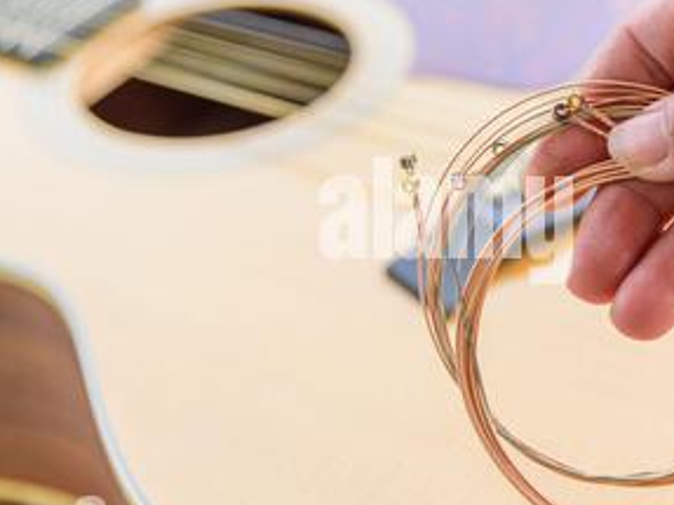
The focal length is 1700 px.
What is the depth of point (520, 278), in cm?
50.9
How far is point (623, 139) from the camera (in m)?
0.42
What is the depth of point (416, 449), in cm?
46.3
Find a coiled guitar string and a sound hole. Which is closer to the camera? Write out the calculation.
Coiled guitar string: at (557, 193), depth ~ 45.1 cm
Sound hole: at (219, 73), depth ~ 62.2 cm
Compare the depths: 45.1 < 62.2
Closer to the camera: coiled guitar string
